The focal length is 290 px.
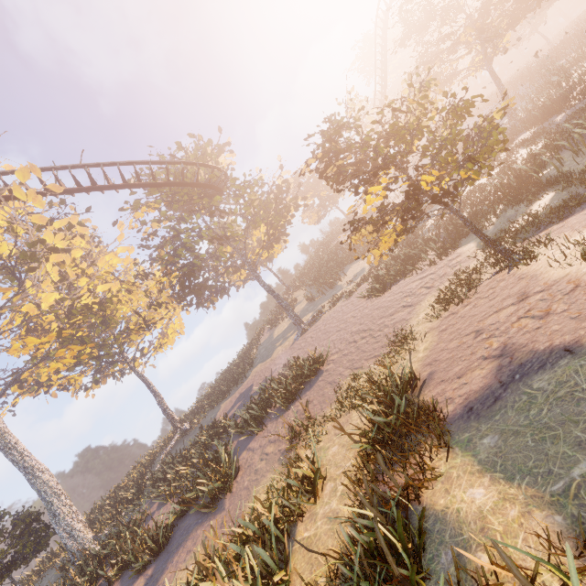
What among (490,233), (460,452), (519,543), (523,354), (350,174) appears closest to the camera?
(519,543)

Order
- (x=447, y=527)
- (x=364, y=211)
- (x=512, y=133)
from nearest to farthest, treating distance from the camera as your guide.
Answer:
(x=447, y=527)
(x=364, y=211)
(x=512, y=133)

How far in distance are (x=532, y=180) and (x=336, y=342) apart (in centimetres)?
1183

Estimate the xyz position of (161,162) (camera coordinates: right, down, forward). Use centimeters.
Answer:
(-851, -845, 1897)

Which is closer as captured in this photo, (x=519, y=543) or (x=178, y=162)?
(x=519, y=543)

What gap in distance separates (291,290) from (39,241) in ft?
93.1

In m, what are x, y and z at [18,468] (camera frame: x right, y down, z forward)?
(-16.99, 10.87, 18.16)

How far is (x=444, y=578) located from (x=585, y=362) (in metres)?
3.56

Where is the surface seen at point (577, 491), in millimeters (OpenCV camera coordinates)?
(3000, 2092, 3092)

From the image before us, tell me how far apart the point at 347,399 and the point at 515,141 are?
78.0 ft

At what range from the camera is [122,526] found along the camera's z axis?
51.8 feet

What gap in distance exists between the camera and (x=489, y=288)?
922 centimetres

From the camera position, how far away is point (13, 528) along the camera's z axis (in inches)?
695

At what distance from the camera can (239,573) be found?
571cm

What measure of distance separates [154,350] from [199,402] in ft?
24.7

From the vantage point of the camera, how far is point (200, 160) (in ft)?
78.8

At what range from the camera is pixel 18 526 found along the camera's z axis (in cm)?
1725

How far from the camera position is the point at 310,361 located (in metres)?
14.9

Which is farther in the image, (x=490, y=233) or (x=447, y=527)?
(x=490, y=233)

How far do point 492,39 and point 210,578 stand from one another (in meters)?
32.9

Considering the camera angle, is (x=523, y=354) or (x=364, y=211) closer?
(x=523, y=354)

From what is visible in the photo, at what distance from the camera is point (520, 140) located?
2106 centimetres

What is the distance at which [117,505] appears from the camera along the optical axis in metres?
21.4
